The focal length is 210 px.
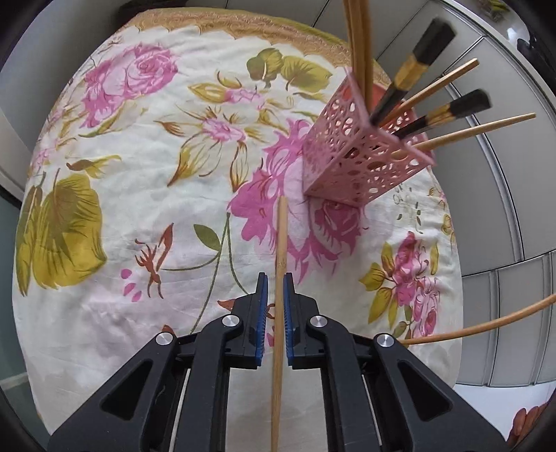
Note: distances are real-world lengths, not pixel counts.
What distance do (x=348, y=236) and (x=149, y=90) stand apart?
26.8 centimetres

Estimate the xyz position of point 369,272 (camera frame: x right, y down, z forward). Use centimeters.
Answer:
(9.0, 4.4, 19.5)

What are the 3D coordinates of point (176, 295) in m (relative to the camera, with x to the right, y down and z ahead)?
(-0.072, 0.048, 0.135)

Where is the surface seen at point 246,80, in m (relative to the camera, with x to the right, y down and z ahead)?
(-0.039, -0.182, 0.218)

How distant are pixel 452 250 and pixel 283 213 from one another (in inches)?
11.46

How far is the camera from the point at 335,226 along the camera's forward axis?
19.7 centimetres

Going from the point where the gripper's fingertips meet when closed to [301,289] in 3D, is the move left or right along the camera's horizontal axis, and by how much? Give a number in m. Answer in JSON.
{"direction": "right", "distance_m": 0.019}

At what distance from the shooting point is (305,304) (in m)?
0.086

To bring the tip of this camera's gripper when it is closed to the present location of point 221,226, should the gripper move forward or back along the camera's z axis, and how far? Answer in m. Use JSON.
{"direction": "forward", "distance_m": 0.032}

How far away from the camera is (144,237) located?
138 millimetres

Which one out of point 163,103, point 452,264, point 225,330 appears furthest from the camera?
point 452,264

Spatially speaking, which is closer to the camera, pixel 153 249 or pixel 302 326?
pixel 302 326

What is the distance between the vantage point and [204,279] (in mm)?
146

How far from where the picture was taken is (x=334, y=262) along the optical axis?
0.609ft

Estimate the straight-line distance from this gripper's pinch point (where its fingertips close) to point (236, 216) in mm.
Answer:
67

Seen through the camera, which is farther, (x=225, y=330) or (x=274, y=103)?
(x=274, y=103)

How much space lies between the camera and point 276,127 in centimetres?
21.0

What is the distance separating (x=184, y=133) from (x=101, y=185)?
91mm

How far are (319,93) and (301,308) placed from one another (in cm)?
28.4

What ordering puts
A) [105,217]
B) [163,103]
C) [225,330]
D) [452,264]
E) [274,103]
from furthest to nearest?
1. [452,264]
2. [274,103]
3. [163,103]
4. [105,217]
5. [225,330]

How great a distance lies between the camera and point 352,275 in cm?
18.7

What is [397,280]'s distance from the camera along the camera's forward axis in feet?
0.664

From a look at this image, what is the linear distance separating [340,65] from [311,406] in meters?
0.504

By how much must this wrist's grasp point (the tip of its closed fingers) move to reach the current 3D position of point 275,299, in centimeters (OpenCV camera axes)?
(-0.2, 2.1, 2.9)

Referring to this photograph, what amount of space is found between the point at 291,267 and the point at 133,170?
0.157 m

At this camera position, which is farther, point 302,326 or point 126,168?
point 126,168

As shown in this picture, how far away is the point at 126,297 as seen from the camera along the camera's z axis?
120 mm
